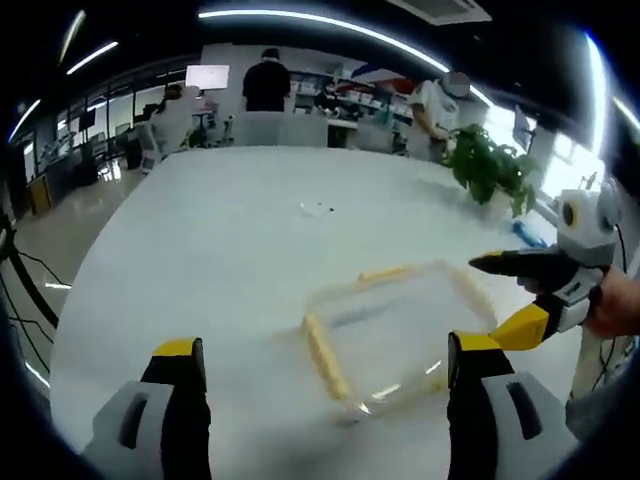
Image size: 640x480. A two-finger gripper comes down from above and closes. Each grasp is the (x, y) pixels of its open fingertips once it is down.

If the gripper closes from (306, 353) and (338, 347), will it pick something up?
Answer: Yes

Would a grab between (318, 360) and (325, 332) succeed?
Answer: No

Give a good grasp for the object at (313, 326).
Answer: [[305, 350], [337, 342]]

